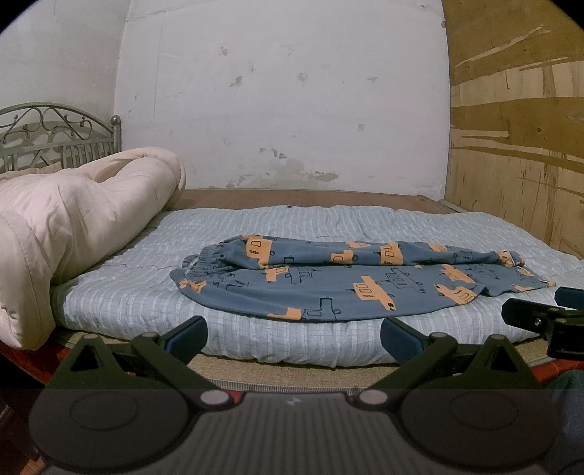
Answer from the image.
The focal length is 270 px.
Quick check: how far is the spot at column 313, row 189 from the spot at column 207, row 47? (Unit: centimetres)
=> Roughly 120.8 centimetres.
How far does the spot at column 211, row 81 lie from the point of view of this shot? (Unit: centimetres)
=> It's roughly 140.8 centimetres from the lens.
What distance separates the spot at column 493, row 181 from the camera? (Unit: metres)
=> The camera is 1.012 metres from the spot at column 493, row 181.
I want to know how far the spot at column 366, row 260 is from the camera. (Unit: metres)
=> I'd estimate 0.433 metres.
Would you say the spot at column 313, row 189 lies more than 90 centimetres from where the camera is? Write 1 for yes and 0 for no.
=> 1
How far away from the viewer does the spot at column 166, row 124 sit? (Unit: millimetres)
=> Close to 1517 millimetres.
